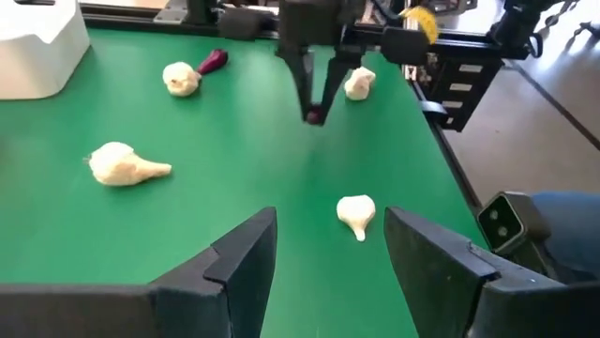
between the surface at [457, 191] and the surface at [104, 176] which is further from camera

the surface at [457, 191]

Please compare the surface at [410, 188] and the surface at [559, 154] and say which is nearer to the camera.

the surface at [410, 188]

Say the depth of the surface at [460, 176]. No need to be exact.

roughly 36 centimeters

Find the depth of the surface at [201, 222]. No need to be exact.

roughly 29 centimeters

Does the surface at [457, 211] fall at a range of less than 50 centimeters from the camera?

yes

